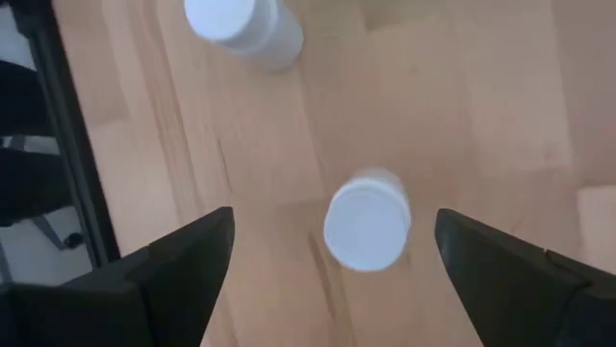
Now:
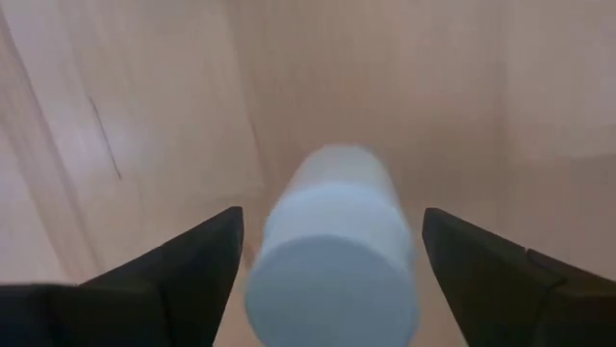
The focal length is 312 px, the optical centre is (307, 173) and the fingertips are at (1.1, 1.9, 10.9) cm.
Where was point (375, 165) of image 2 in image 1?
[394, 179]
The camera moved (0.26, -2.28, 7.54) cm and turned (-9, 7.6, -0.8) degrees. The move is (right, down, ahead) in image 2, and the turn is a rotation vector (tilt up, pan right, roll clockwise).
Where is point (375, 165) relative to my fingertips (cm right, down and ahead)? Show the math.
Match in image 1: (394, 179)
Lens distortion: small
Without the rotation = (394, 179) rotated by (9, -7.6, 0.8) degrees = (351, 131)
Disparity in y = 131 - 165 = -34 px
Pixels from centre = 131 - 173 = -42 px
Depth = (focal length * move down - pixels from centre * move ahead) / disparity = (312 * (-2.28) - (-42) * 7.54) / (-34) = (-711.36 - (-316.68)) / (-34) = -394.68 / (-34) = 11.6 cm
Right of the camera = (x - centre x) * depth / focal length = (375 - 307) * 11.6 / 312 = 2.5 cm
Down from the camera = (y - centre y) * depth / focal length = (165 - 173) * 11.6 / 312 = -0.3 cm
Offset = (right, down, depth) - fingertips = (2.5, -0.3, 11.6) - (1.1, 1.9, 10.9) = (1.4, -2.2, 0.7) cm
Between the fingers? maybe
